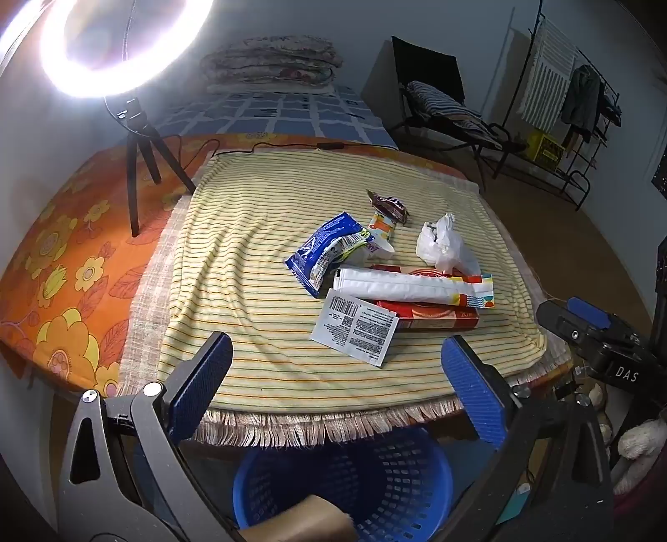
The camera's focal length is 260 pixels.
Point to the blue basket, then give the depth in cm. <375, 480>, 33.2 cm
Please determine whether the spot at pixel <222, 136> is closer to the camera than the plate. I can't find the plate in this picture.
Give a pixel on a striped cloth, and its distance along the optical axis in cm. <250, 234>, 32.6 cm
